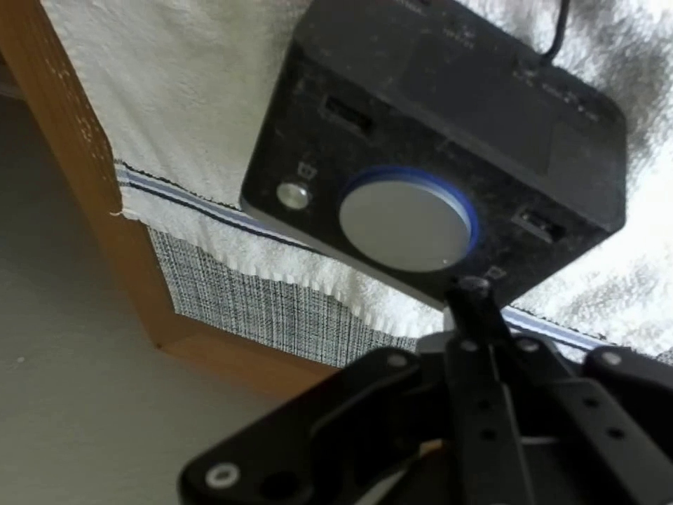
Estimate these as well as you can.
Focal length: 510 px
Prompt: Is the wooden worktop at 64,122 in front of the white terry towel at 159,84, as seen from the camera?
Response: Nope.

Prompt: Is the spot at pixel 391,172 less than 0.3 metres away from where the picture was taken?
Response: Yep.

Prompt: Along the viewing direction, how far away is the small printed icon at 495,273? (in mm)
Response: Looks like 155 millimetres.

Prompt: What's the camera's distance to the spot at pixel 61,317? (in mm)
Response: Depth: 779 millimetres.

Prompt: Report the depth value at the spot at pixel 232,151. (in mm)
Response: Close to 253 millimetres.

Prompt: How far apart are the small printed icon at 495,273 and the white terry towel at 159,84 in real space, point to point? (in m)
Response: Around 0.174 metres.

